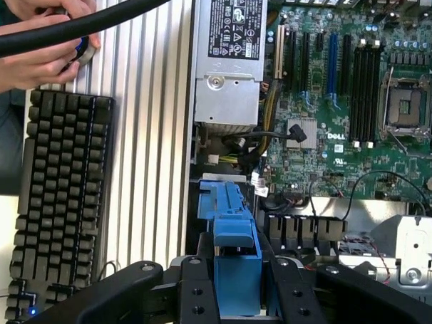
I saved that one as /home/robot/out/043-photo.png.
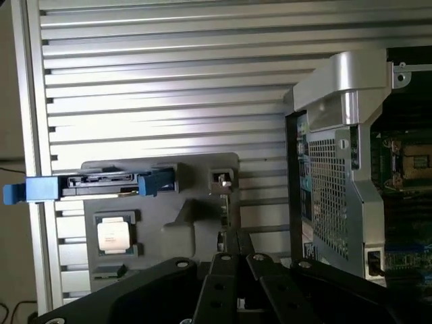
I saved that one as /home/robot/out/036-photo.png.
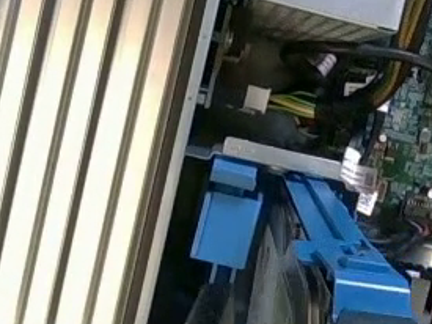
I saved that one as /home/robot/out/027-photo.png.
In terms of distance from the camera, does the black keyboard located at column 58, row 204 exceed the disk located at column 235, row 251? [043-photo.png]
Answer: Yes
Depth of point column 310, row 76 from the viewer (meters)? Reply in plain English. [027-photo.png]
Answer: Depth: 0.356 m.
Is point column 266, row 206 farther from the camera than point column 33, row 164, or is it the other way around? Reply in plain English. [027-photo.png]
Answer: I'd go with point column 33, row 164.
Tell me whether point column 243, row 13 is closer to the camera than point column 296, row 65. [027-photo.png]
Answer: Yes
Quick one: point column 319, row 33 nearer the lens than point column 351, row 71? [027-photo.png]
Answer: Yes
